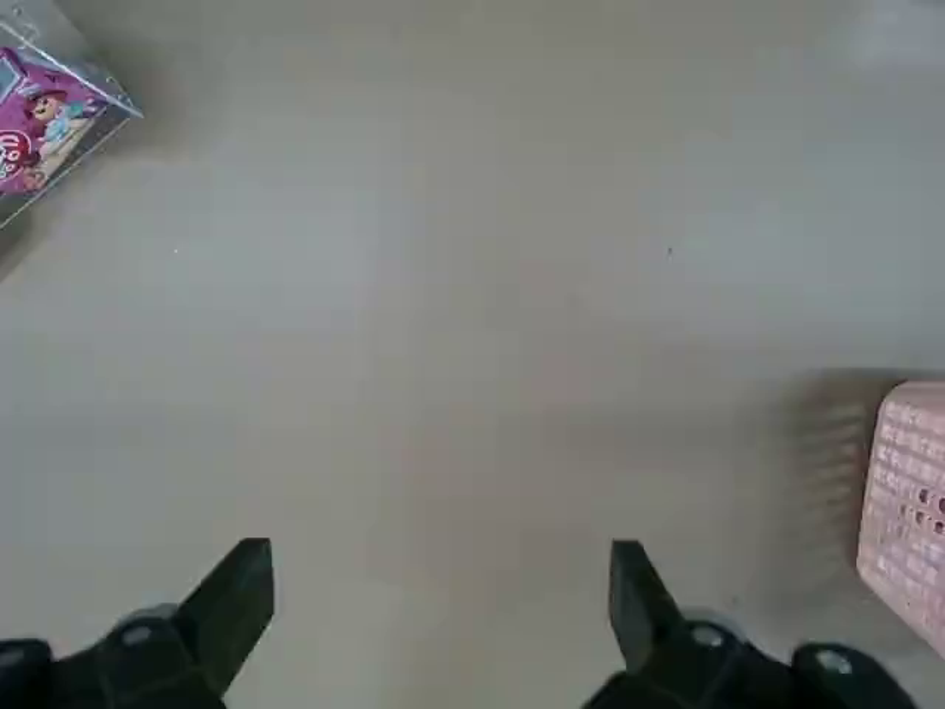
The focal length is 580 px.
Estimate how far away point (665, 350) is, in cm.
59.8
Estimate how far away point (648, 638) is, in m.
0.11
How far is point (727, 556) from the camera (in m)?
0.63
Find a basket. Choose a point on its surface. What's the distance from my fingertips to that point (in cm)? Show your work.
Where the fingertips would meet: at (444, 548), depth ~ 15.6 cm
Basket: at (908, 502), depth ~ 53.6 cm
Forward = object depth - fingertip depth = 53.6 - 15.6 = 38.0 cm
Right of the fingertips ~ 41.8 cm
Down from the fingertips ~ 8.2 cm
Total distance = sqrt(forward**2 + right**2 + down**2) = sqrt(38.0**2 + 41.8**2 + 8.2**2) = 57.1 cm
